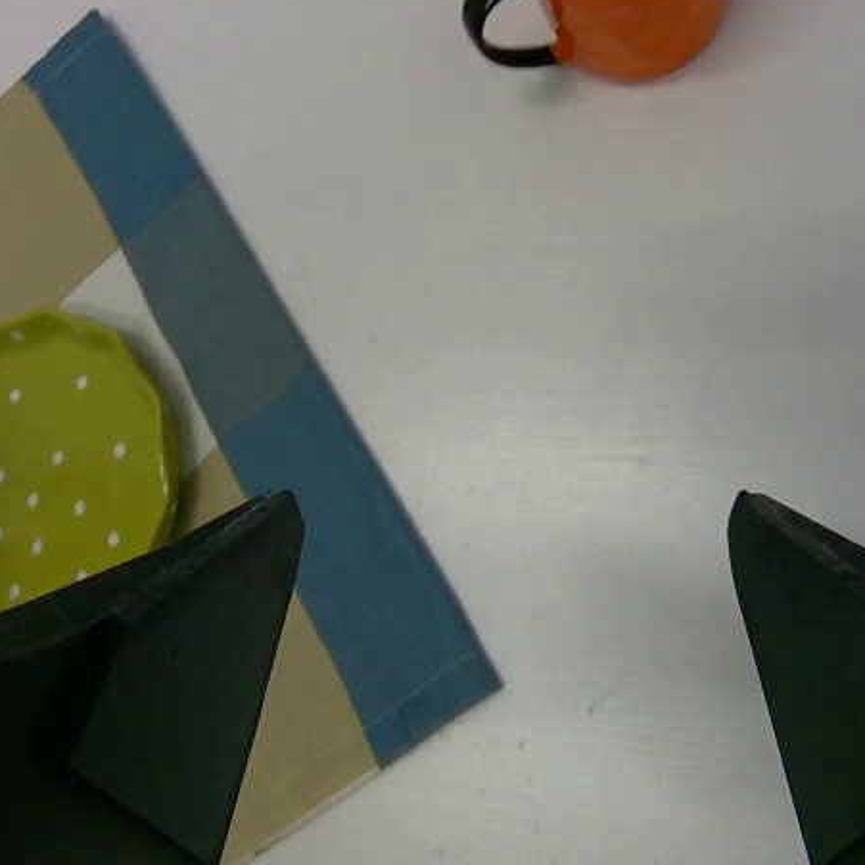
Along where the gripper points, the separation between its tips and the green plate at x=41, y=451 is 17.1 centimeters.
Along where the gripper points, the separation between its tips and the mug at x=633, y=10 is 23.7 centimeters.
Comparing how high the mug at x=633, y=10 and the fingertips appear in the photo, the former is higher.
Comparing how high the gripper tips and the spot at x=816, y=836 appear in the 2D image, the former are higher.
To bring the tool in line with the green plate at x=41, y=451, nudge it left.
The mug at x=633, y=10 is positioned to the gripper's right.
